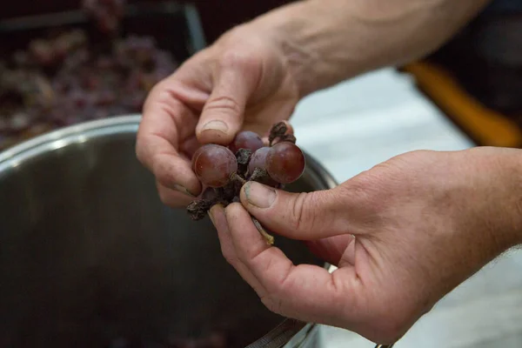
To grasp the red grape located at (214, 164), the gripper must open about 0.021 meters.
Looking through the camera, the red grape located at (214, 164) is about 0.371 meters away.
